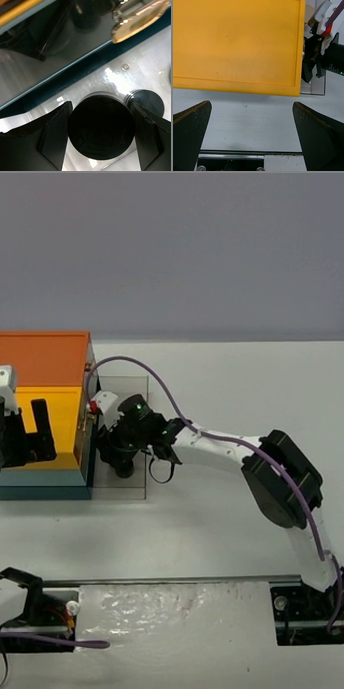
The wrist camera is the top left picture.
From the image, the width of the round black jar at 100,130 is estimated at 5 cm.
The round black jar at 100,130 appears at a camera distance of 11 cm.
